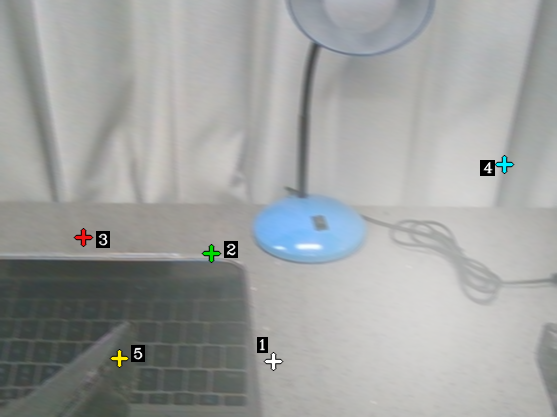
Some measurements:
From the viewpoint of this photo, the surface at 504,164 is 672 millimeters away.
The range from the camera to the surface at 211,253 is 572 millimeters.
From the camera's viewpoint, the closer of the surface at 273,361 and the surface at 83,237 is the surface at 273,361.
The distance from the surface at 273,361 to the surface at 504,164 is 450 millimeters.
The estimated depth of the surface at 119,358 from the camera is 88 millimeters.
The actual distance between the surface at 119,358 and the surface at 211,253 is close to 487 millimeters.
